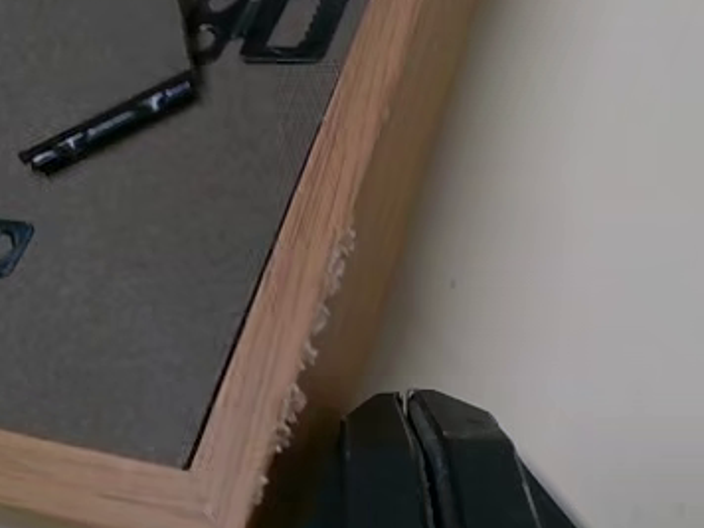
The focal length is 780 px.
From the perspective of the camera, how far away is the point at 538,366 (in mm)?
104

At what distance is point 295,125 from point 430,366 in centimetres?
3.8

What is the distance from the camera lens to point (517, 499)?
6.9 centimetres

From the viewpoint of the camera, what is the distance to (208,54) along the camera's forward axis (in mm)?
125

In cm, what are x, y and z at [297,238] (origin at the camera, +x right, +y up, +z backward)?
(-0.7, 0.3, -9.7)

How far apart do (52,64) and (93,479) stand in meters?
0.079

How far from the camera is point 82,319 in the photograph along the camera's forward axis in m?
0.101

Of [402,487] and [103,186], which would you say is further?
[103,186]

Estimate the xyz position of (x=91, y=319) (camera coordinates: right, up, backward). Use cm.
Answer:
(-3.4, -0.7, -10.0)

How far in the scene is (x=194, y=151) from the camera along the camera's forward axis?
0.369 ft

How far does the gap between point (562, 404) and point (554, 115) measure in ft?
0.163

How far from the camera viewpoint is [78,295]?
104mm

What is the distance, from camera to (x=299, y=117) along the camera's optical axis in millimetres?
110

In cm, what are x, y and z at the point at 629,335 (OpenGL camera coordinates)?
(3.7, -1.0, -10.4)

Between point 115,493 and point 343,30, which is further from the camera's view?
point 343,30

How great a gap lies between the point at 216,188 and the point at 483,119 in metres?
0.048

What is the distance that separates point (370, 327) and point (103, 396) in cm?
3.7

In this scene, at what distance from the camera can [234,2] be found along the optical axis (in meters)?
0.131

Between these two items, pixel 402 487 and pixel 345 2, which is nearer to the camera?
pixel 402 487

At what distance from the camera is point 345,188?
0.097m
